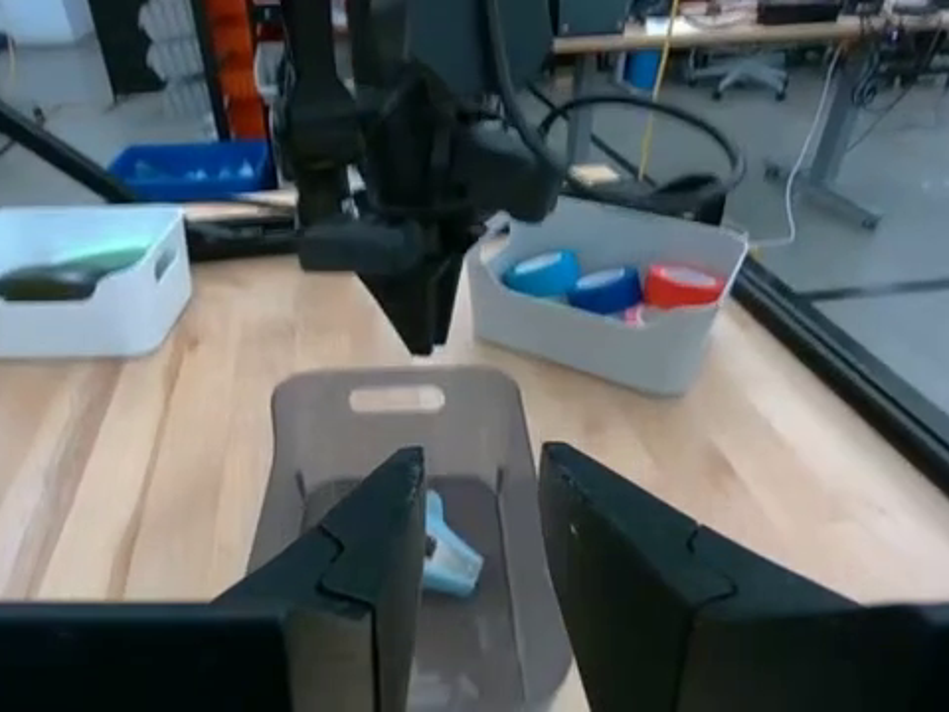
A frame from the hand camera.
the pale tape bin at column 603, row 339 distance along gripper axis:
343mm
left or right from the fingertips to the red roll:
right
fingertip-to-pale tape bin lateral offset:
right by 124mm
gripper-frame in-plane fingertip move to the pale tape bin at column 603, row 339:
right by 124mm and down by 94mm
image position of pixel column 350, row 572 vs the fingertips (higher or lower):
lower
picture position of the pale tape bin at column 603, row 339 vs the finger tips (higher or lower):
higher
